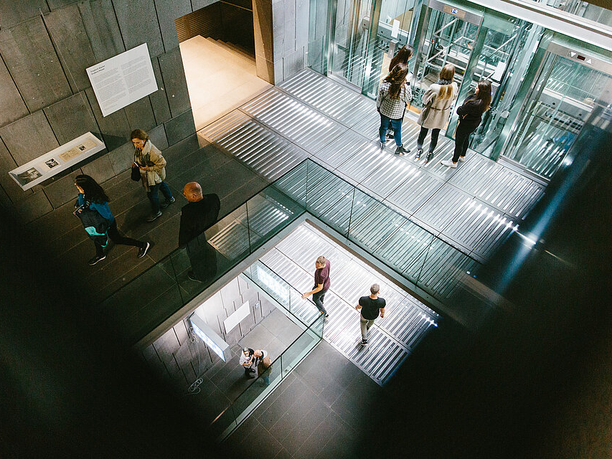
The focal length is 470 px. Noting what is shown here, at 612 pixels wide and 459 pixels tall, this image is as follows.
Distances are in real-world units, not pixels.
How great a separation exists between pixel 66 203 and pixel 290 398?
14.4 ft

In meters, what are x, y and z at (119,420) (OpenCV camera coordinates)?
(-0.25, 0.25, 0.62)

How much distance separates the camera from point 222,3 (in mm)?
10482

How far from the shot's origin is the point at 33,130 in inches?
235

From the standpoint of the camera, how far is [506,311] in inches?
27.9

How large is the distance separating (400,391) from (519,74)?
4.78 metres

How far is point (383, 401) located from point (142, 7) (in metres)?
6.39

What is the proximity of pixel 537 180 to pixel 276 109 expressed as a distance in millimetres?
4585

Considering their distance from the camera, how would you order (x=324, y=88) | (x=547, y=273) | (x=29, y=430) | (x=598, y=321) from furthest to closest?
(x=324, y=88) → (x=547, y=273) → (x=29, y=430) → (x=598, y=321)

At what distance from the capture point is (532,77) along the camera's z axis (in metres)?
6.66

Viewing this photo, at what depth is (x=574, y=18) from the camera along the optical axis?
19.1ft

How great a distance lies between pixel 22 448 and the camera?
18.9 inches

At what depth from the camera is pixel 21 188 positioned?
20.1 ft

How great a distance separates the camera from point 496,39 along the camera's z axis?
701 cm

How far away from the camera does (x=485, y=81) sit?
643 cm

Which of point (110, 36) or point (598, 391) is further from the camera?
point (110, 36)

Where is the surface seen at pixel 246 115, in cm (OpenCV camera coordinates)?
(-110, -211, 868)

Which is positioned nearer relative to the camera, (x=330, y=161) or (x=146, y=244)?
(x=146, y=244)

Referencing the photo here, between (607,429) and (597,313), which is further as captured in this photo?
(597,313)

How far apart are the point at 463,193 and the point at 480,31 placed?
2.33 meters

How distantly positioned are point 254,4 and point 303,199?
3.62m

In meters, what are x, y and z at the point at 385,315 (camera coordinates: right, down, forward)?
(1.26, 1.36, 7.56)

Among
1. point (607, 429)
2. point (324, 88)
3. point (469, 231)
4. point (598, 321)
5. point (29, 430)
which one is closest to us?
point (607, 429)
